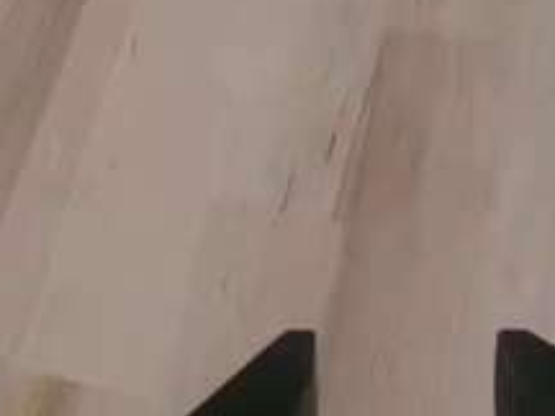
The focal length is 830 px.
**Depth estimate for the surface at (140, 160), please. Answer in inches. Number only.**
11.2

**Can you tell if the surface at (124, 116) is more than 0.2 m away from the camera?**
yep

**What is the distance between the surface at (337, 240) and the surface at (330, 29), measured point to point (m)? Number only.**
0.079

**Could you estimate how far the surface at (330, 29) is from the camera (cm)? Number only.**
29.3

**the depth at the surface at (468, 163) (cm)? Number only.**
26.6

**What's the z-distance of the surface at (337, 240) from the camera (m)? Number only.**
0.263

